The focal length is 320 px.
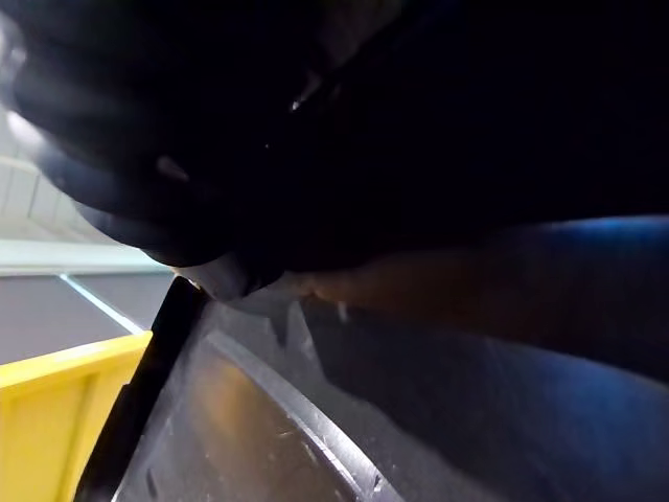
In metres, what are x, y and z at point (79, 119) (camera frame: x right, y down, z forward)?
(-0.036, -0.021, 0.045)

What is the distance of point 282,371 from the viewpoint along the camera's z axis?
0.285 feet

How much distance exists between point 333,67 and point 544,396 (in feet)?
0.200

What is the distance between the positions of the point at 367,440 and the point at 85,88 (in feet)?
0.271

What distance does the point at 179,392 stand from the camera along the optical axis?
0.401ft

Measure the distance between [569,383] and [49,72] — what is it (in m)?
0.085

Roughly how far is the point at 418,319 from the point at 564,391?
0.090 feet

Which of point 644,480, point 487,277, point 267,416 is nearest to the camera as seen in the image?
point 644,480

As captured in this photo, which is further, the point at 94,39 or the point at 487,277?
the point at 487,277

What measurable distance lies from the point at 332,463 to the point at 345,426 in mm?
12

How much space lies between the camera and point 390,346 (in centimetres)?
6.9

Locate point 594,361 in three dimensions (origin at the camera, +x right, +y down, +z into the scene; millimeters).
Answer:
(38, 14, 45)

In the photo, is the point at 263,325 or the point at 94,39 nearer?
the point at 94,39

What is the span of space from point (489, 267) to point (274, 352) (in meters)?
0.060

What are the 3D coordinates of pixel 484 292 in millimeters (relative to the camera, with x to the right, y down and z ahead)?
(30, 5, 61)

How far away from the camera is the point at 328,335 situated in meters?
0.078

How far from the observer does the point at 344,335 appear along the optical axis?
2.99 inches

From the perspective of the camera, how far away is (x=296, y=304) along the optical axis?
8.9cm

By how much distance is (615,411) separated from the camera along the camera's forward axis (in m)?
0.042

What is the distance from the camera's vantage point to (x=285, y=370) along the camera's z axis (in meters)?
0.087

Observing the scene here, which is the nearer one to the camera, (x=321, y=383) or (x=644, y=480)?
(x=644, y=480)

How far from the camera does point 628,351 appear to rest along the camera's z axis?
43 mm

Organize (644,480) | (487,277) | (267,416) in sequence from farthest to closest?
1. (267,416)
2. (487,277)
3. (644,480)
